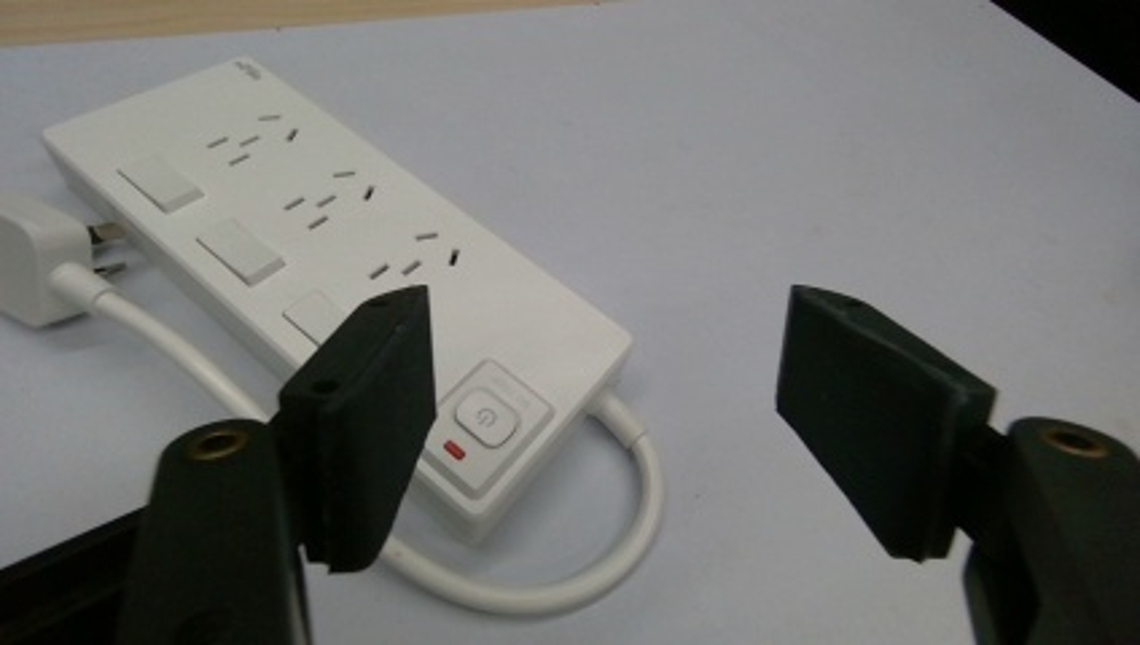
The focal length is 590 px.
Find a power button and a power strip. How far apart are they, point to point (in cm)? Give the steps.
Power button: at (485, 415), depth ≈ 17.8 cm
Power strip: at (286, 221), depth ≈ 20.8 cm
Offset across the image ≈ 9.9 cm
Depth offset = 20.8 - 17.8 = 3.0 cm
Straight-line distance = √(offset across the image² + depth offset²) = √(9.9² + 3.0²) = 10.3 cm
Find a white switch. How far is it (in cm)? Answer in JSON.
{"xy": [227, 240], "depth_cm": 19.8}
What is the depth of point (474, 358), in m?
0.19
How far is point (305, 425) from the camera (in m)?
0.07
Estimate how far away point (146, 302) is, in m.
0.21
